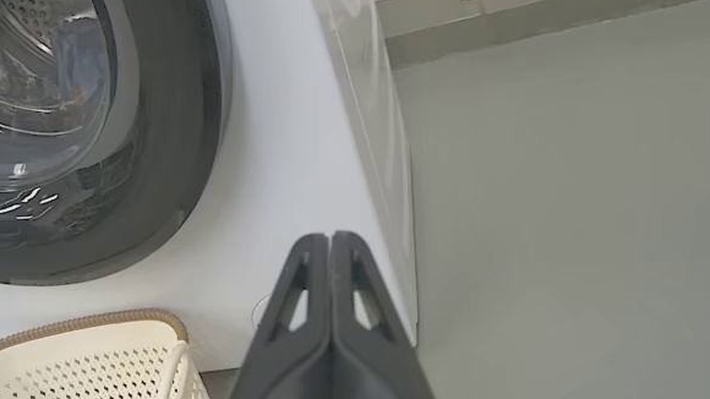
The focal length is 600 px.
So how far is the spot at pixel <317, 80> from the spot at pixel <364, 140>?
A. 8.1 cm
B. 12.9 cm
A.

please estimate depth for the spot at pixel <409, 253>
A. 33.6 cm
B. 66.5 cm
B.

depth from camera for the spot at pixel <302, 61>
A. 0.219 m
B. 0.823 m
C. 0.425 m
C.

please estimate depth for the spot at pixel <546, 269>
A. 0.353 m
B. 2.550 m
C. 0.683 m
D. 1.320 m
C.

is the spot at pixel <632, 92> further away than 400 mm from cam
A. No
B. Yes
B.

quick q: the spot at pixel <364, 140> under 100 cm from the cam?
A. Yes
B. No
A.

